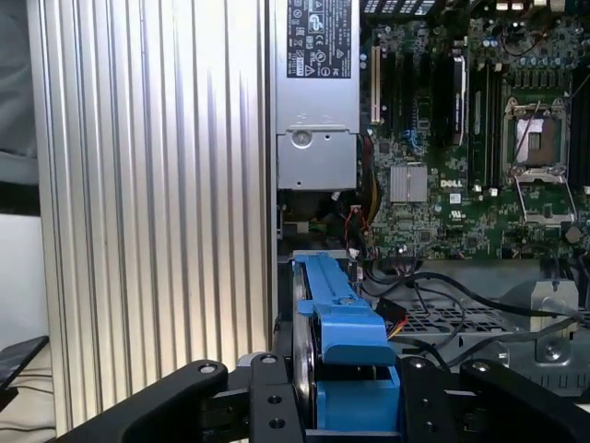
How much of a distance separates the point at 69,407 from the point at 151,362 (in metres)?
0.131

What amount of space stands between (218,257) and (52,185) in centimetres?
23.3

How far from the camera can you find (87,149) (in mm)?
451

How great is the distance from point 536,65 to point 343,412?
19.43 inches

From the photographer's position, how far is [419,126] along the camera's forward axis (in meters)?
0.431

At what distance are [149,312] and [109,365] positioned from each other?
90 millimetres

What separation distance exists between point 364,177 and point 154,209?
0.268 m

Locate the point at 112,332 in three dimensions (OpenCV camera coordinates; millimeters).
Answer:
(-242, 143, 470)

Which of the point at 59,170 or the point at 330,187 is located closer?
the point at 330,187

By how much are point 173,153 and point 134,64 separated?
0.119 meters

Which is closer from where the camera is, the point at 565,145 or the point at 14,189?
the point at 565,145

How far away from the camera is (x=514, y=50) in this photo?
424 millimetres

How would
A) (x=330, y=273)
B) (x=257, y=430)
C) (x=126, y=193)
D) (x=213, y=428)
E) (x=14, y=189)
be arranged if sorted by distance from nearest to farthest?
(x=257, y=430)
(x=213, y=428)
(x=330, y=273)
(x=126, y=193)
(x=14, y=189)

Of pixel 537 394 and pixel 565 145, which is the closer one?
pixel 537 394

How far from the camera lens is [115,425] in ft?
0.249

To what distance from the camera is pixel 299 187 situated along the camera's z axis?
289mm

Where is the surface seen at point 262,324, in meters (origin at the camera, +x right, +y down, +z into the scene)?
(-0.046, 0.133, 0.477)

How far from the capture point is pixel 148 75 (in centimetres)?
44.5

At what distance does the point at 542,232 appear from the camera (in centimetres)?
44.4

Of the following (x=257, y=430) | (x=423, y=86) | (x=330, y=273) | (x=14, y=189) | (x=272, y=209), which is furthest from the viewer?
(x=14, y=189)

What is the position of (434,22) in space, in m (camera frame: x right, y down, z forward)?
(0.162, -0.236, 0.421)

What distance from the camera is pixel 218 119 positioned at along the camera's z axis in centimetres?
45.4

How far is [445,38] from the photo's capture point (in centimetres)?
42.5
